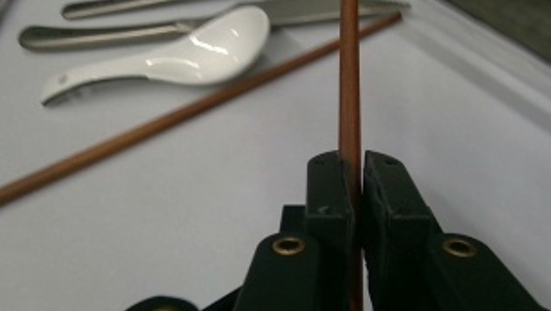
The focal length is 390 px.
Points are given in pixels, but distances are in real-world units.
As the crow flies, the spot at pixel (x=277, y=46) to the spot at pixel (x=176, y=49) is 0.053 m.
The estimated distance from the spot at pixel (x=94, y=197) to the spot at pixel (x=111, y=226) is 0.019 m.
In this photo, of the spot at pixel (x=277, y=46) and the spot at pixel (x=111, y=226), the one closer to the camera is the spot at pixel (x=111, y=226).
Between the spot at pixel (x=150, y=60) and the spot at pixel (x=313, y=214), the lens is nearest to the spot at pixel (x=313, y=214).
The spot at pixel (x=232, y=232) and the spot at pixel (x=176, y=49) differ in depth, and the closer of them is the spot at pixel (x=232, y=232).
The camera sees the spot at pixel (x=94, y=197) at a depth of 0.190 m.
